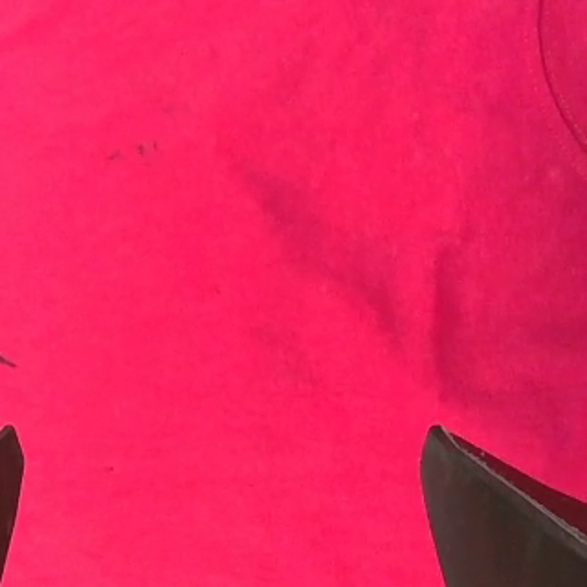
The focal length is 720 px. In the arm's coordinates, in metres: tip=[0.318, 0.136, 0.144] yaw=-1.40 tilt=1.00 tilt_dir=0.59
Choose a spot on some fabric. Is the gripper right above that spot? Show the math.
Fabric: pixel (221, 200)
Going straight down, the gripper lands at: (411, 409)
Gap right in the picture: about -0.078 m
Gap up in the picture: about 0.084 m
Picture right, in the arm's axes = (cos(yaw), sin(yaw)) = (cos(-1.40), sin(-1.40)) = (0.170, -0.985)
Picture up, in the arm's axes = (-sin(yaw), cos(yaw)) = (0.985, 0.170)
Move = gap right * picture right + gap up * picture up = -0.078 * (0.170, -0.985) + 0.084 * (0.985, 0.170) = (0.069, 0.091) m
Goal = tip + move = (0.318, 0.136) + (0.069, 0.091) = (0.387, 0.227) m
Length of the move = sqrt(0.069^2 + 0.091^2) = 0.114 m
Lined up (within 0.02 m)? 0.114 >= 0.02, so no
